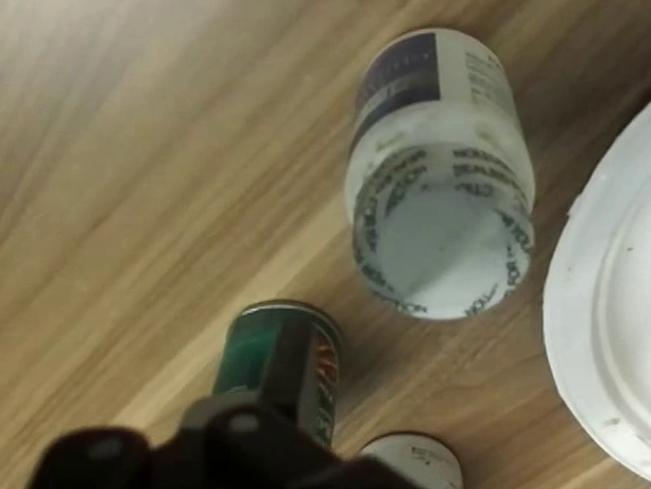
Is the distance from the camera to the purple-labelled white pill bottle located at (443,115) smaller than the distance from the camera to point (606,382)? Yes.
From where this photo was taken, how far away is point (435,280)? 17.2 centimetres.
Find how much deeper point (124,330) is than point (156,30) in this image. 6.7 centimetres.
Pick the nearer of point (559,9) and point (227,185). Point (559,9).
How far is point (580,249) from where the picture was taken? 24.0 centimetres.
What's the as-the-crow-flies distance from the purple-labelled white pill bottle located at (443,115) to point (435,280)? 3.7 centimetres.
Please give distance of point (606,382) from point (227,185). 15.0 centimetres.
